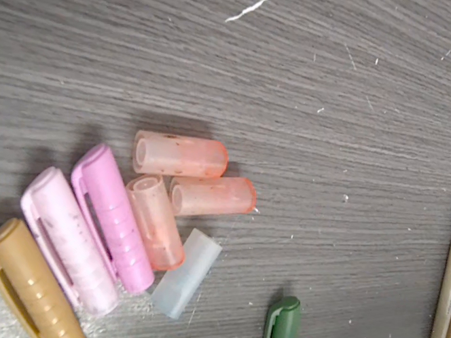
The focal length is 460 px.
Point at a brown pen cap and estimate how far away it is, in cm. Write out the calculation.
Position in the image: (36, 301)
Edges: (9, 308), (56, 283)
Span in pixels = sqrt((56 - 9)**2 + (308 - 283)**2) = 53 px
True span ~ 1.9 cm
Depth = focal length * true span / span in pixels = 460 * 1.9 / 53 = 16.5 cm
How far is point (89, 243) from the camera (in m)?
0.171
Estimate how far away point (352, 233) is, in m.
0.273
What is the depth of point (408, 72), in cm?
26.0
